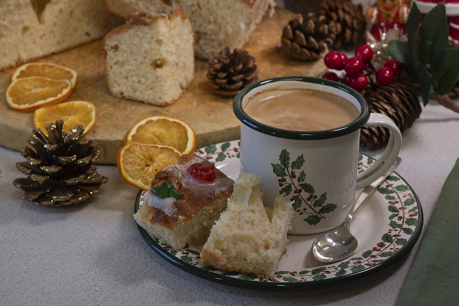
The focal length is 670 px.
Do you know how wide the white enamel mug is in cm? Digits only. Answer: 9.8
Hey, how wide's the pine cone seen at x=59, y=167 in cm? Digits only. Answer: 6.4
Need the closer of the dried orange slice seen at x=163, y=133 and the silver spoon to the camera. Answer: silver spoon
